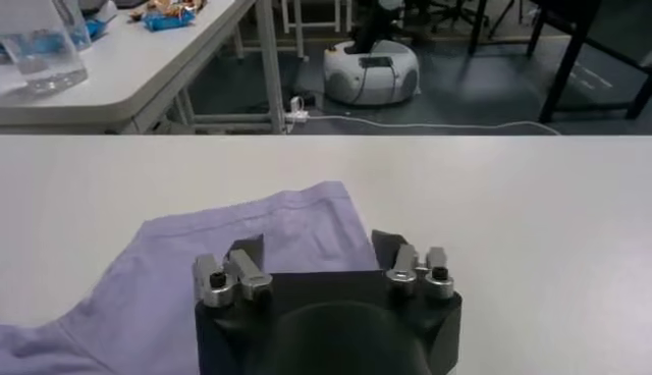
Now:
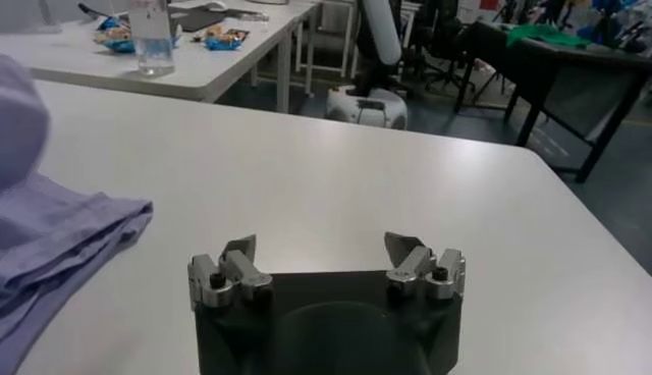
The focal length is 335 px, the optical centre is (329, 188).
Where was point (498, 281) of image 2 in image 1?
out of view
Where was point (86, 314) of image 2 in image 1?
out of view
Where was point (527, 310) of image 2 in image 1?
out of view
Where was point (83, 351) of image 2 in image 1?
out of view
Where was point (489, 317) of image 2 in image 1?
out of view
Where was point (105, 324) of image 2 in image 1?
out of view
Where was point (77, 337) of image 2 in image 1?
out of view
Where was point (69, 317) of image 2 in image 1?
out of view
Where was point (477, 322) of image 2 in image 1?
out of view
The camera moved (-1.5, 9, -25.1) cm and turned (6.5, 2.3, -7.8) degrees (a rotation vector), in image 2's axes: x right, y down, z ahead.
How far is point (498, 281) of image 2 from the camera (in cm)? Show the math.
In image 1: out of view, so can't triangulate
Depth by eye ≈ 30.6 cm
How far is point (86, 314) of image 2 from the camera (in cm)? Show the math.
In image 1: out of view, so can't triangulate
Depth by eye ≈ 24.6 cm
